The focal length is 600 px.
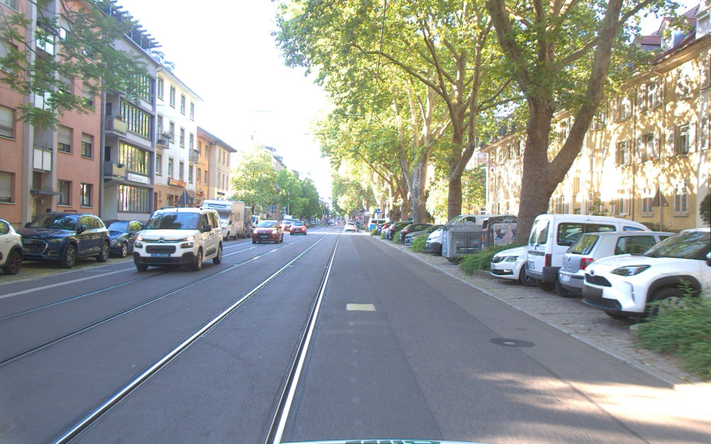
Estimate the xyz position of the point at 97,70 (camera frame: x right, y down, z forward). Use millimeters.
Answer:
(-8216, -4388, 18645)

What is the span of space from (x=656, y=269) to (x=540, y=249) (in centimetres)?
494

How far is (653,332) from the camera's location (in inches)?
302

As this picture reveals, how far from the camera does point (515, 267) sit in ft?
50.5

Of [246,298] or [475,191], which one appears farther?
[475,191]

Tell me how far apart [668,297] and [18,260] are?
1567cm

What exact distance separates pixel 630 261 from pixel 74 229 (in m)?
16.7

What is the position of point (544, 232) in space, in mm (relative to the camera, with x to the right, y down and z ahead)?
(4241, 321, 13857)

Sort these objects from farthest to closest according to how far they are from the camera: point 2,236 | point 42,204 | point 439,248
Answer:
1. point 42,204
2. point 439,248
3. point 2,236

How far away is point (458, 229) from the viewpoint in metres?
23.5

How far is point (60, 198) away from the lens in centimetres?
3342

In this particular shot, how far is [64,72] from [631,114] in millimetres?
31630

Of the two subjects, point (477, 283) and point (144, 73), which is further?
point (144, 73)

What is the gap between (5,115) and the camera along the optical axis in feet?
90.9

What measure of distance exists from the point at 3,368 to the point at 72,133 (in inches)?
1254

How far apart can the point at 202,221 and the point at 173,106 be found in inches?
1532

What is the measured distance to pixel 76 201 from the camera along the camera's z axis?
3473cm

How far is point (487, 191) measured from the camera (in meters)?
72.3

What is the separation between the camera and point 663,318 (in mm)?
7651

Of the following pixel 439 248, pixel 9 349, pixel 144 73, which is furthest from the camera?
pixel 439 248

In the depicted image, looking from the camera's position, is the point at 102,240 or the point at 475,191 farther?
the point at 475,191

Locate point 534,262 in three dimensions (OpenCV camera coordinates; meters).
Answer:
(4.15, 1.02, 14.35)

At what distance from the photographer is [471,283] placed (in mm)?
16201
